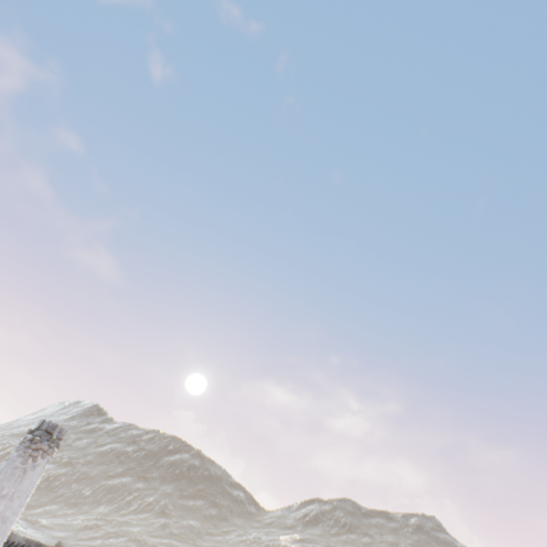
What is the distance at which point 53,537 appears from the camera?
58.5 m

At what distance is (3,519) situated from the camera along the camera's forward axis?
7178 mm

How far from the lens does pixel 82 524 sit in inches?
2659

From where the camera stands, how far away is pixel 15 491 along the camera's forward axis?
7.50 m

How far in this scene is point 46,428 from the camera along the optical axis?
8419mm

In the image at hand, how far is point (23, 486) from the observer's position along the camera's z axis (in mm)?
7632

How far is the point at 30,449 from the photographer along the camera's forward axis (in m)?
8.03

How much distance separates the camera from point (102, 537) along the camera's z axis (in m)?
62.1

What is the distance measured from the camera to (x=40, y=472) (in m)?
7.99
